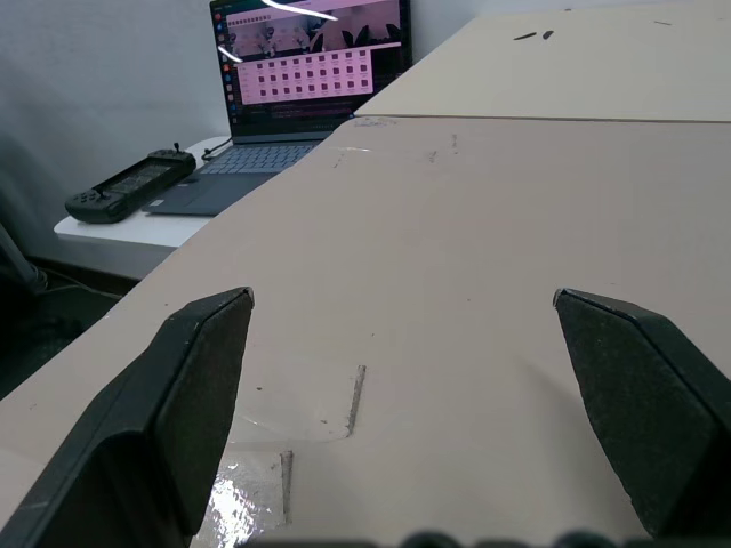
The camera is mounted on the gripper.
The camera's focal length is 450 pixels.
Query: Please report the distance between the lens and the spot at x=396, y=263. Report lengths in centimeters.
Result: That's 18.6 centimeters.
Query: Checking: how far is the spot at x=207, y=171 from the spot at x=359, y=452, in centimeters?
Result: Looks like 68.5 centimeters.
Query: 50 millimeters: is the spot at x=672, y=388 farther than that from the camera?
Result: yes
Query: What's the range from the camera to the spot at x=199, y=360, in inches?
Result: 2.8 inches from the camera.
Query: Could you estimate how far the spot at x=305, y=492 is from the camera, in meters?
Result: 0.111 meters, roughly.
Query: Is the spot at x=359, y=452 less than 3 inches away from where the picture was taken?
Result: no
